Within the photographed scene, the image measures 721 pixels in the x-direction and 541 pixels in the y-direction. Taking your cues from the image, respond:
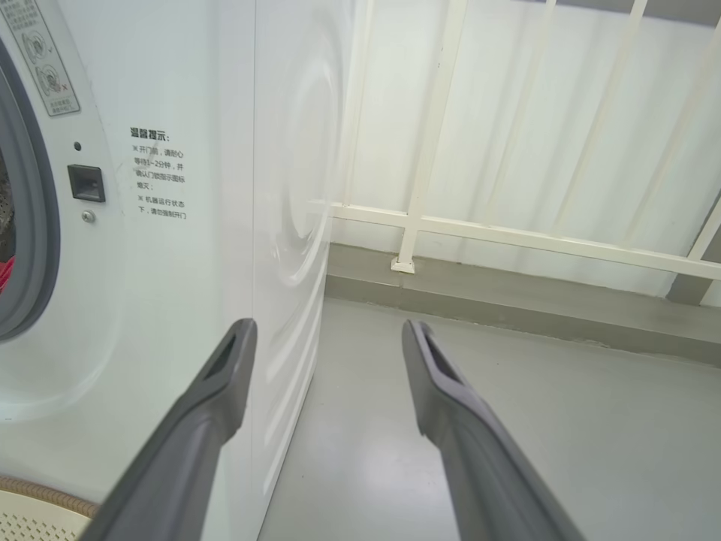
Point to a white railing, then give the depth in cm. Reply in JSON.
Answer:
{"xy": [512, 240], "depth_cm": 110.6}

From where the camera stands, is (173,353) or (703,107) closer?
(173,353)

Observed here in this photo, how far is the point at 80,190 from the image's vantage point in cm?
21.1

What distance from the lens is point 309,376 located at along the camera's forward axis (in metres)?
0.737

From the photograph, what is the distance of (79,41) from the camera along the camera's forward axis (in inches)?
6.22

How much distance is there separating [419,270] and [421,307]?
132 millimetres

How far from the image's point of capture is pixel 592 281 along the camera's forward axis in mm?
1255

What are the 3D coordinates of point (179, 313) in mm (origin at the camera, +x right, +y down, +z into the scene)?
(-115, 28, 221)

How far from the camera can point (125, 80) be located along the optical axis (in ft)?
0.541

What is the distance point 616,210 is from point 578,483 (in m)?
0.777

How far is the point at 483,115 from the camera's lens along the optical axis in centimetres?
103.3

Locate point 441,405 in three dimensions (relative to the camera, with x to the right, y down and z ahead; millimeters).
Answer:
(16, 28, 79)

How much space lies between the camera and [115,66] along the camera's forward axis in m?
0.162

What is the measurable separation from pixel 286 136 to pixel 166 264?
0.461ft

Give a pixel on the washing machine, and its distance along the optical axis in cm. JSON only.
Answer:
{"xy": [176, 263], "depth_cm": 20.6}

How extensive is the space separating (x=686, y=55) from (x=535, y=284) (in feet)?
2.230

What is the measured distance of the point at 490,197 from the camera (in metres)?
1.101

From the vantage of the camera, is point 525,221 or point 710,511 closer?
point 710,511

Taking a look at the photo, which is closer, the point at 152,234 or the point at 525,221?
the point at 152,234
